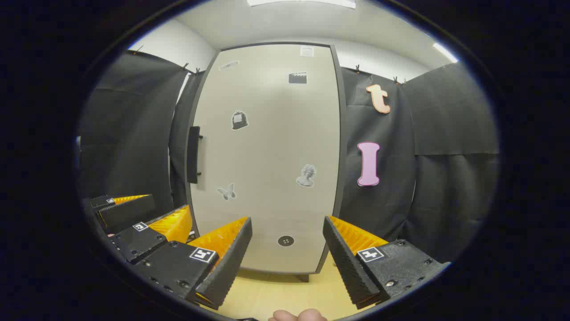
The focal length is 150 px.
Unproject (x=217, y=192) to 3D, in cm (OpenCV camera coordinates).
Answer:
(-16.9, 8.0, 31.7)

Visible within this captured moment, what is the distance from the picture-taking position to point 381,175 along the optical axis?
0.796m

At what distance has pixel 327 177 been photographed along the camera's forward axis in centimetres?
29.9

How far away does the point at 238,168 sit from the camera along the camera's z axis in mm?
311

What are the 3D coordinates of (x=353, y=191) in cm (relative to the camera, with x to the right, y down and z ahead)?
(47.6, 21.5, 91.1)

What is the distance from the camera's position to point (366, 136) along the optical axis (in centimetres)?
76.7

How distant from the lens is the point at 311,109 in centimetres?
29.6

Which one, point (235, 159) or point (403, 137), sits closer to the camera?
point (235, 159)

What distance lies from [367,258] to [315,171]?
9.74 inches

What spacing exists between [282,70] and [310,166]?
287 millimetres

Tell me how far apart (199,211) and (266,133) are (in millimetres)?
301

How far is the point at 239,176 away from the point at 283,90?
25.1 centimetres

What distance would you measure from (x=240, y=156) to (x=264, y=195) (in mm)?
111

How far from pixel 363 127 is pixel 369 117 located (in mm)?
91

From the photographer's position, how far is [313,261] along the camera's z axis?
1.019 feet

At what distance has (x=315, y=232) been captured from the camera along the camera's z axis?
0.307 m

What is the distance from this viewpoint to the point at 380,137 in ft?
2.452

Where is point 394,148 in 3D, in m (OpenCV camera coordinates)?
(0.701, -0.113, 0.728)

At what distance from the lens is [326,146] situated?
297 millimetres
